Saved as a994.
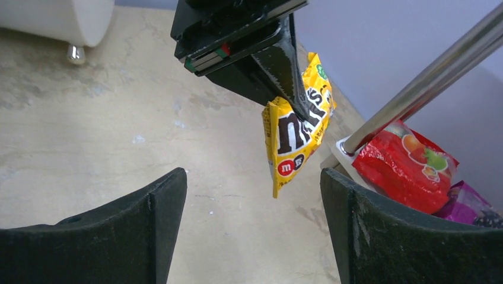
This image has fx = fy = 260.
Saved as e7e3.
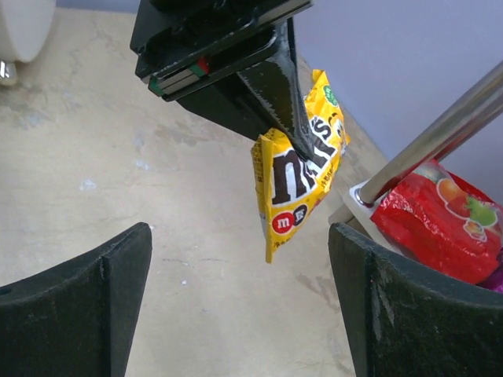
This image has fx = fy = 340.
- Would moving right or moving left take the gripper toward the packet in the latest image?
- Right.
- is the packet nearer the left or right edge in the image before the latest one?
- Right.
